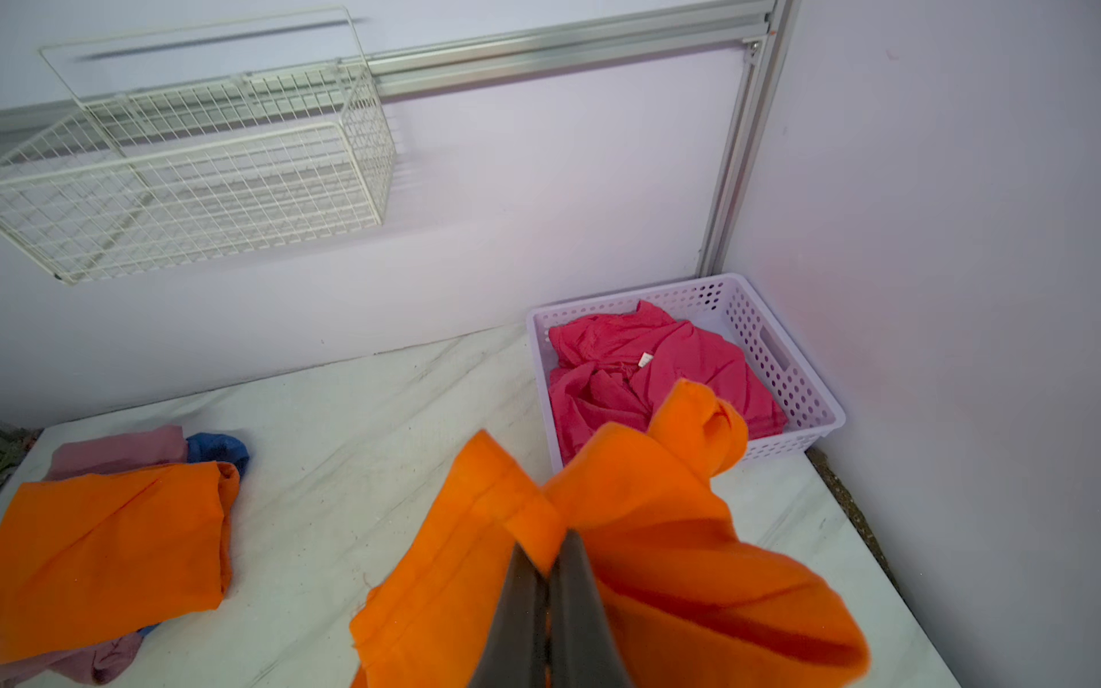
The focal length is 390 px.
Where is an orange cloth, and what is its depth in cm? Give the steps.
Position in the image: (112, 546)
Endpoints: (106, 476), (127, 632)
Span in pixels = √((127 - 106)² + (632 - 476)²) = 157 px
Physical span ≈ 16.2 cm
Distance from the camera = focal length × physical span / span in pixels = 390 × 16.2 / 157 = 40.2 cm
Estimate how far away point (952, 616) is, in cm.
37.1
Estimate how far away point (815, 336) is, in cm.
48.1
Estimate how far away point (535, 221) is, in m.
0.55
